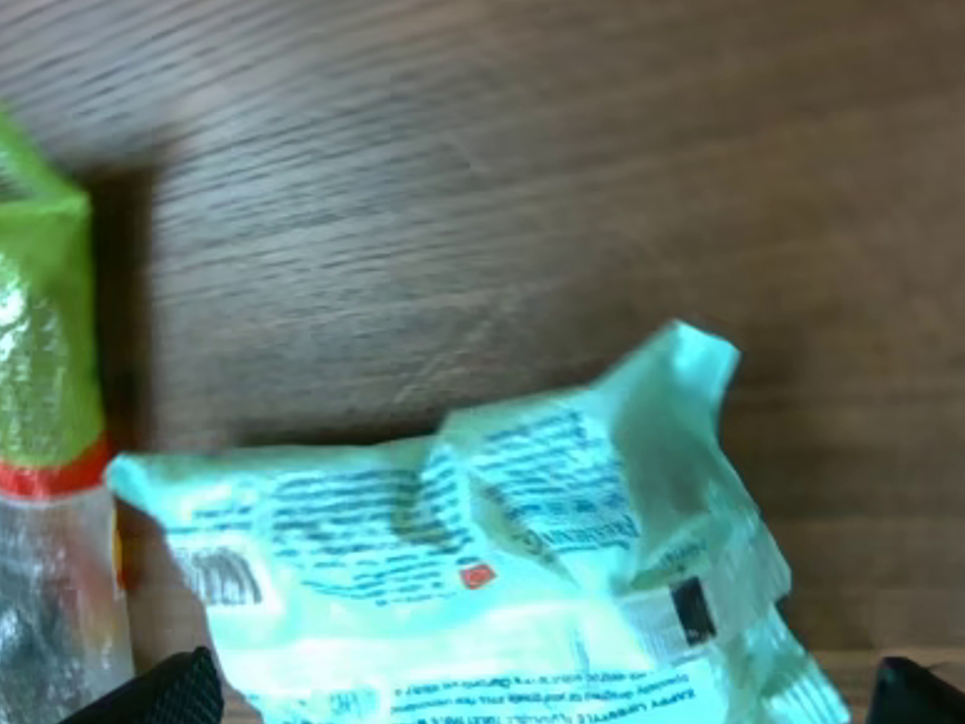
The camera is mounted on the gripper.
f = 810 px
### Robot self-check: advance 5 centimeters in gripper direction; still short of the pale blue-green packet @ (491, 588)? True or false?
False

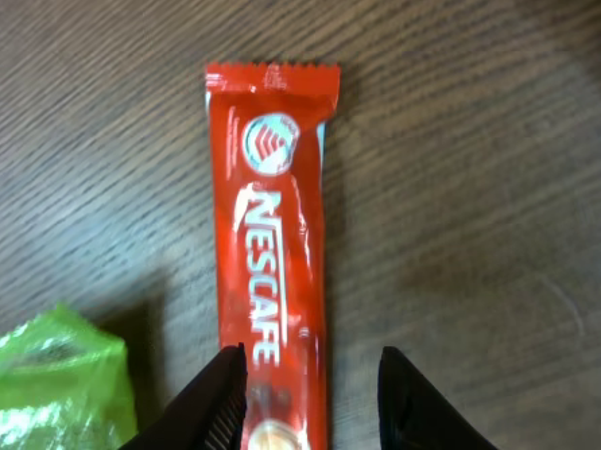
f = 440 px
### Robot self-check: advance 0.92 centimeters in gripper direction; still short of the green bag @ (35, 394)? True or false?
True

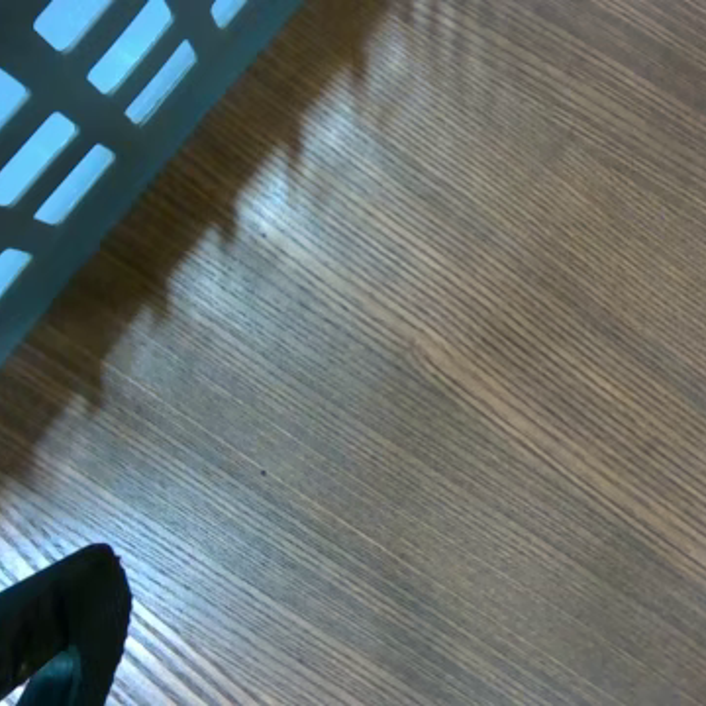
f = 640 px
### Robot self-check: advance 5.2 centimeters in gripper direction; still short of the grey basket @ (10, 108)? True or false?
True

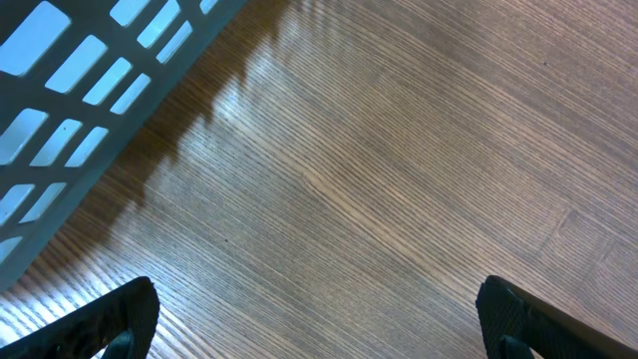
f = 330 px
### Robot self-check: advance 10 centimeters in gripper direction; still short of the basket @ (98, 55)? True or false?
False

